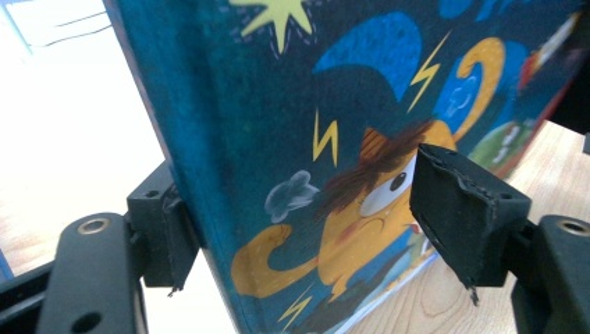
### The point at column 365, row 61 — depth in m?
In camera coordinates, the point at column 365, row 61 has a depth of 0.069 metres.

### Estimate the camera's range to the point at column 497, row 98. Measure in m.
Measured from the camera, the point at column 497, row 98 is 0.133 metres away.

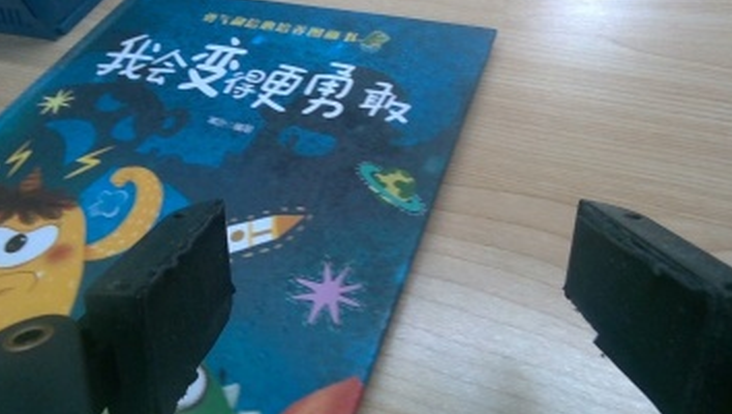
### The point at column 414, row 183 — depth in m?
In camera coordinates, the point at column 414, row 183 has a depth of 0.165 metres.

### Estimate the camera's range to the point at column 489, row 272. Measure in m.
Measured from the camera, the point at column 489, row 272 is 0.157 metres away.

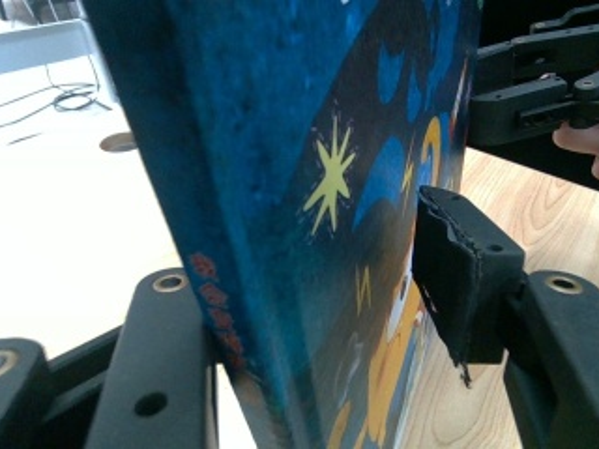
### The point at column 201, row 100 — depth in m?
In camera coordinates, the point at column 201, row 100 has a depth of 0.039 metres.

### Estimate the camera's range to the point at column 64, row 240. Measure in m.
Measured from the camera, the point at column 64, row 240 is 0.334 metres away.

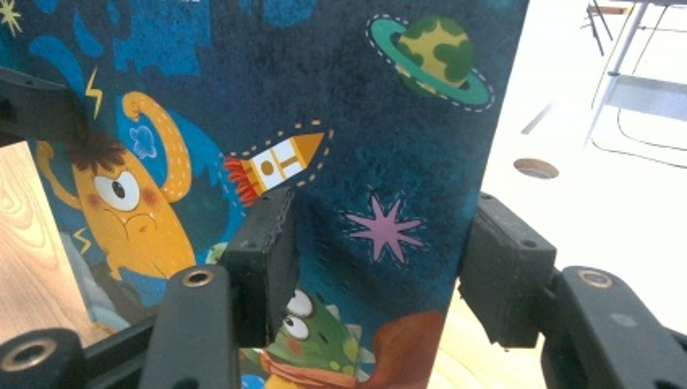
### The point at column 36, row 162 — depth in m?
In camera coordinates, the point at column 36, row 162 has a depth of 0.179 metres.

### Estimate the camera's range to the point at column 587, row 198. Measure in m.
Measured from the camera, the point at column 587, row 198 is 0.364 metres away.

